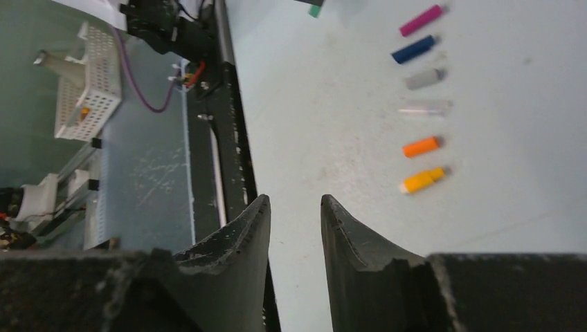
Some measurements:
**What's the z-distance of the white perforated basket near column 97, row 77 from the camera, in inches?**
29.6

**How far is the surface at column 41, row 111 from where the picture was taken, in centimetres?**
139.3

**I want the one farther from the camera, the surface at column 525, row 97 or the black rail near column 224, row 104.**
black rail near column 224, row 104

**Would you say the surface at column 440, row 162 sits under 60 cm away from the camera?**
Yes.

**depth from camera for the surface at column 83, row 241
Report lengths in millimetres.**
766

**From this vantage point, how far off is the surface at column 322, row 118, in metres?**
0.365

